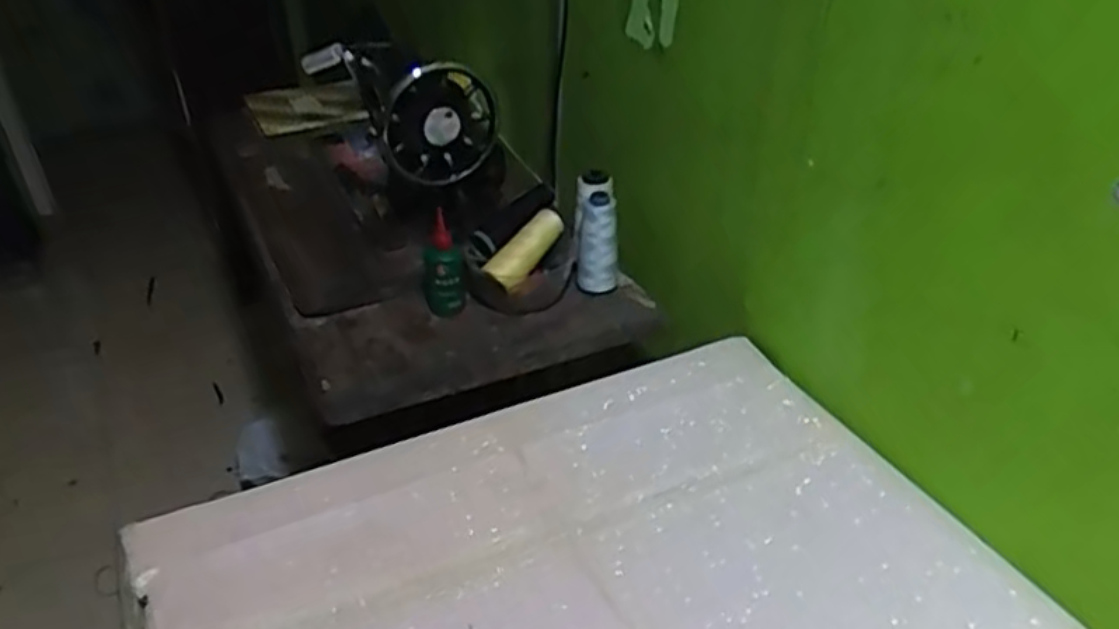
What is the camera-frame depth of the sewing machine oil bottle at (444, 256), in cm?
94.4
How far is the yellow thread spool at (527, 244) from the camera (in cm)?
95.7
